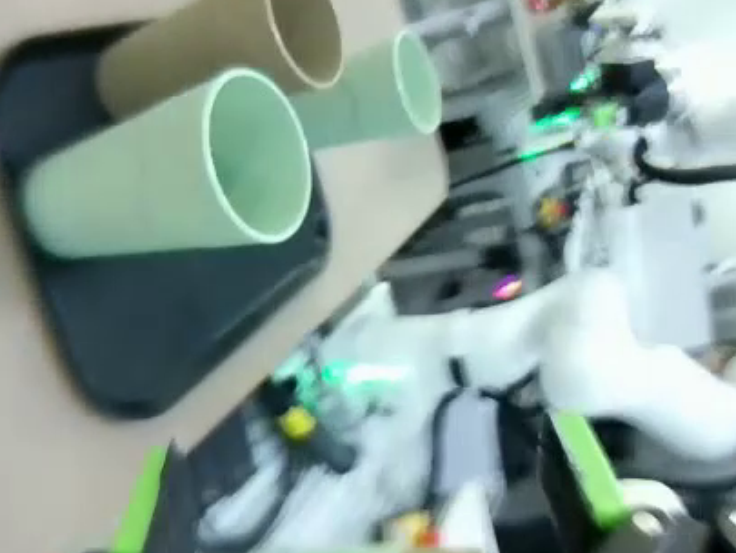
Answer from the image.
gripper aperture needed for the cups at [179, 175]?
In reality, the cups at [179, 175] is 7.3 centimetres wide.
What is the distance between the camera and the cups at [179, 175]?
The range from the camera to the cups at [179, 175] is 29.3 centimetres.
